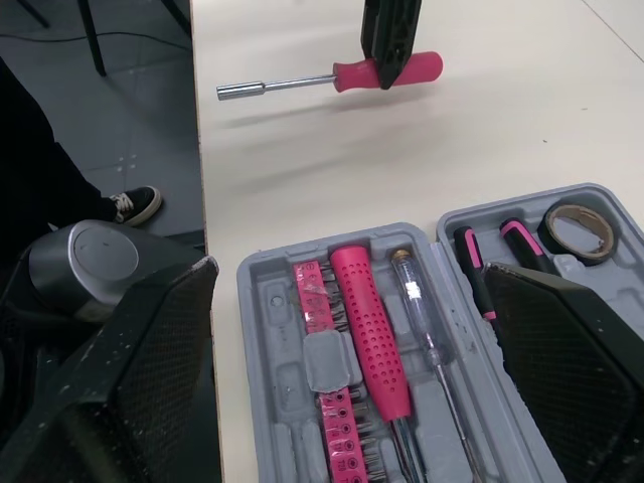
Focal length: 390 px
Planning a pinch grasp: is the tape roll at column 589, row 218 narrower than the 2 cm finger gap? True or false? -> False.
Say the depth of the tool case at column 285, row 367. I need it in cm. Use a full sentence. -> The tool case at column 285, row 367 is at a depth of 22.4 cm.
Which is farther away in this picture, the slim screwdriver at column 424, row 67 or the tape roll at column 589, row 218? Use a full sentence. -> Checking the slim screwdriver at column 424, row 67 against the tape roll at column 589, row 218, the farther from the camera turns out to be the slim screwdriver.
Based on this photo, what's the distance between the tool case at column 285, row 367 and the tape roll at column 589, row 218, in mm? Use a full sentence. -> The distance from the tool case at column 285, row 367 to the tape roll at column 589, row 218 is 217 mm.
